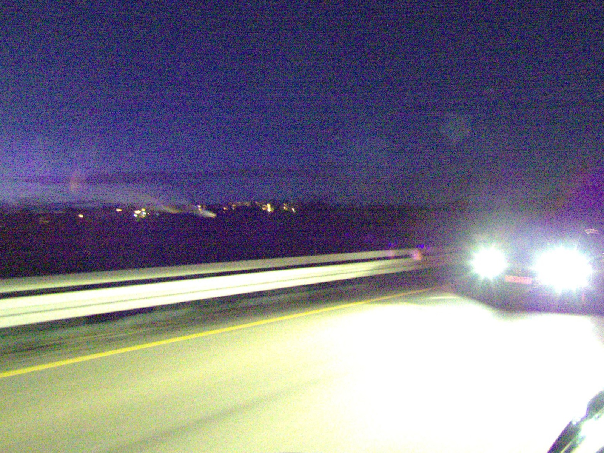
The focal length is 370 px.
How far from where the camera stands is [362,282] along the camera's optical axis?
30.1 ft

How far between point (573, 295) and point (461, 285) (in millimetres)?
2447

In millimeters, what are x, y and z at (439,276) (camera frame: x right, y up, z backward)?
(3944, -1388, -10849)

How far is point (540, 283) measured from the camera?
7.39 meters

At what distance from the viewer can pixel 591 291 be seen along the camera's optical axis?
24.7 ft

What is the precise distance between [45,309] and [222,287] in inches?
1527

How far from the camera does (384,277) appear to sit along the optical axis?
951 cm

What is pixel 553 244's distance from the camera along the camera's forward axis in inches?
349

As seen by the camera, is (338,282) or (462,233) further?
(462,233)

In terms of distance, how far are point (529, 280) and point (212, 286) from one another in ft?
152

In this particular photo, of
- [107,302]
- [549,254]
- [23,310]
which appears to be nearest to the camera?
[549,254]

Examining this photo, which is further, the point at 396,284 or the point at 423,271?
the point at 423,271

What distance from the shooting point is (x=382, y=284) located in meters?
9.53

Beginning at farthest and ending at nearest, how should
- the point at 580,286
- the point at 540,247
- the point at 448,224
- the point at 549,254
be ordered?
the point at 448,224 > the point at 540,247 > the point at 549,254 > the point at 580,286

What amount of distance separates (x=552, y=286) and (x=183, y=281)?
23.0ft

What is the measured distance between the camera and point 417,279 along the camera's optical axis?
10.5m

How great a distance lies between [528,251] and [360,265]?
11.2 feet

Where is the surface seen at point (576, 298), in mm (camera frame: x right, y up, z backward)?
(5296, -1337, -7381)

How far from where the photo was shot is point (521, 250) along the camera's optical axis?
783cm

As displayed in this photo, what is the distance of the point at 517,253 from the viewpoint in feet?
25.4

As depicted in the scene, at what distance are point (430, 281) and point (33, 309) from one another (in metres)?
92.8

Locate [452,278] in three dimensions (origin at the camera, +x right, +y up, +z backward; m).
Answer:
(4.17, -1.39, -10.53)
